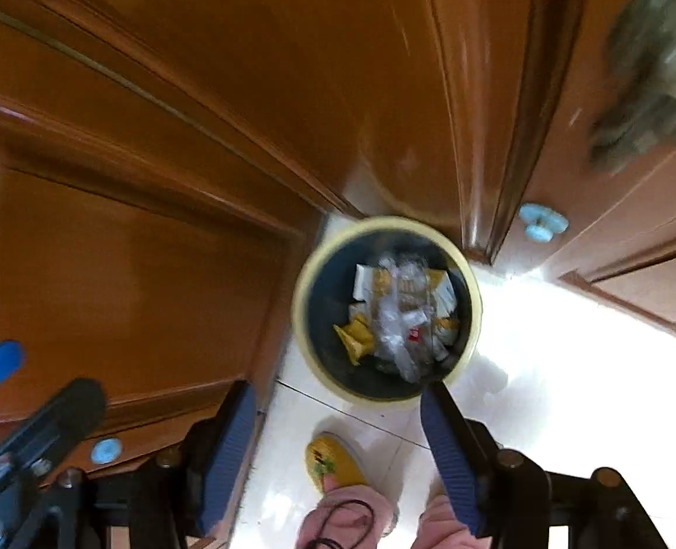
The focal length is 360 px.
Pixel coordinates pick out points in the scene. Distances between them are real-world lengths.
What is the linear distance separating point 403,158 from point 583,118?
158mm

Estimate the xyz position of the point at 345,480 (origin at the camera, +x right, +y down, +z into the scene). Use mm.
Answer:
(14, 390, 599)

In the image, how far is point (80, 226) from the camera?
246 mm

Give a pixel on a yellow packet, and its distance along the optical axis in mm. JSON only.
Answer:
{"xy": [356, 338], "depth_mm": 562}

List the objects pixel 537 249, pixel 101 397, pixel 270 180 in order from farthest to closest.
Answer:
pixel 270 180
pixel 537 249
pixel 101 397

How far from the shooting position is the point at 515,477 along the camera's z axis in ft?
0.204

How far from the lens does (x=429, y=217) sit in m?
0.406

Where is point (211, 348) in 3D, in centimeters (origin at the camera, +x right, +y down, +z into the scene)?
(-17.8, 10.2, 47.3)

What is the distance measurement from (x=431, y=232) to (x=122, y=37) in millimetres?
387

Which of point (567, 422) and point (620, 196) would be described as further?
point (567, 422)

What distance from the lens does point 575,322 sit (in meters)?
0.529

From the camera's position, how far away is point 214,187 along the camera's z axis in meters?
0.387

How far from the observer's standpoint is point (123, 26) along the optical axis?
0.444 ft

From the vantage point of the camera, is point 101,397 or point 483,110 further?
point 483,110

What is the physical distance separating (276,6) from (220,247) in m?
0.358

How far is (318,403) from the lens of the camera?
68.2cm

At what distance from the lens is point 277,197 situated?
511 mm

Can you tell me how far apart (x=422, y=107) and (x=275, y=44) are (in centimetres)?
7.9
